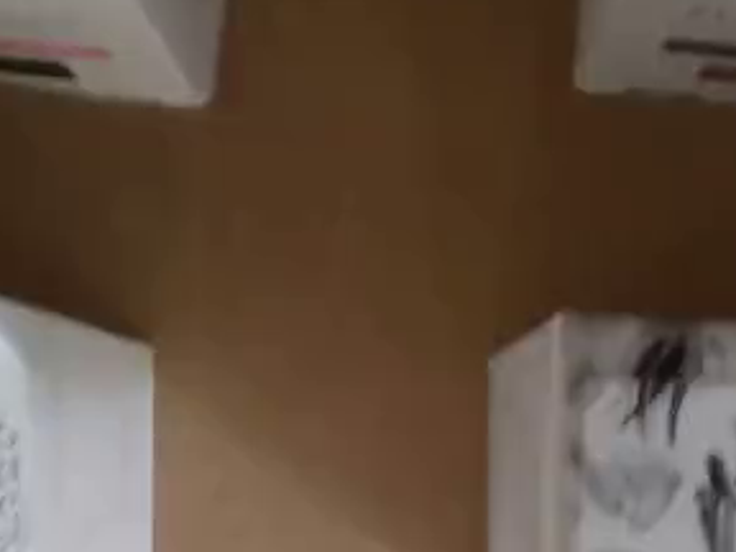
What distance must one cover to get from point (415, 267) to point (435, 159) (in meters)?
0.027

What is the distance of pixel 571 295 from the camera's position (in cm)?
38.1

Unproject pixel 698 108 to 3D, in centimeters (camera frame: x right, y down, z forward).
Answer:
(8.3, -4.2, 38.5)

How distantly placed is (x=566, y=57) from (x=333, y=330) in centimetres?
9.0

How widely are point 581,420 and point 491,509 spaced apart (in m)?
0.169

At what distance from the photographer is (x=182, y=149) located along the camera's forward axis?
1.261ft

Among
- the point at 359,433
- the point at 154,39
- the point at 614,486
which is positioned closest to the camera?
the point at 614,486

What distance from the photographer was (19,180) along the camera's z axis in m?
0.383

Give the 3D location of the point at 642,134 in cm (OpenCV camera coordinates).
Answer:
(6.9, -3.6, 38.5)

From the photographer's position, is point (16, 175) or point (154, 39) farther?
point (16, 175)

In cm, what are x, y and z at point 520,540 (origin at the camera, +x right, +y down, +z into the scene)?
(2.6, 4.5, 26.3)

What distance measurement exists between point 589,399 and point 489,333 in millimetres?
188

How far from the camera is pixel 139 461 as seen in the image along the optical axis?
352 mm

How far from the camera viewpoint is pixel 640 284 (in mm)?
381

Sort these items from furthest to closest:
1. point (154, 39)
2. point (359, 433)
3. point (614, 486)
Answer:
point (359, 433)
point (154, 39)
point (614, 486)

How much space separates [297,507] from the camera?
377 millimetres

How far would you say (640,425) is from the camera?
192mm

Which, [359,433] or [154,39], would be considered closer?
[154,39]

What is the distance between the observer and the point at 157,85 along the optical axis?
0.361 metres

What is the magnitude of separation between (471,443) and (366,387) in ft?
0.096

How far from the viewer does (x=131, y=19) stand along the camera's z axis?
1.008 ft

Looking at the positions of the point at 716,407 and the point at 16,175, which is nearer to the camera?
the point at 716,407

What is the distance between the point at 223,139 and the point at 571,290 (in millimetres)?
94
